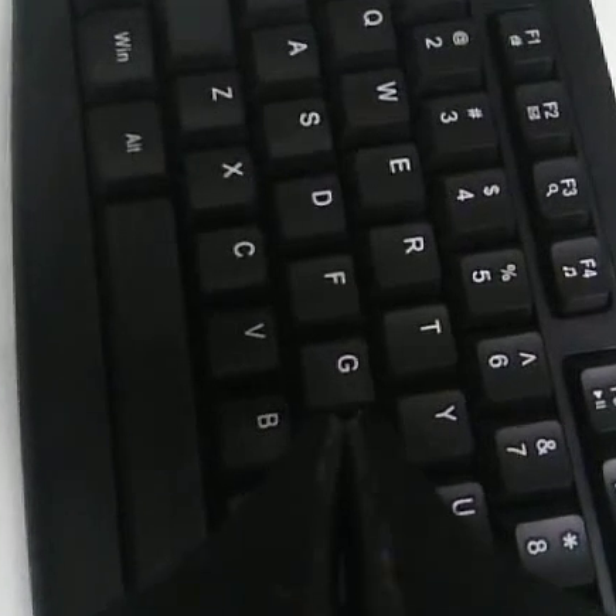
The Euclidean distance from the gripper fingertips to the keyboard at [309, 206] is 3 inches.
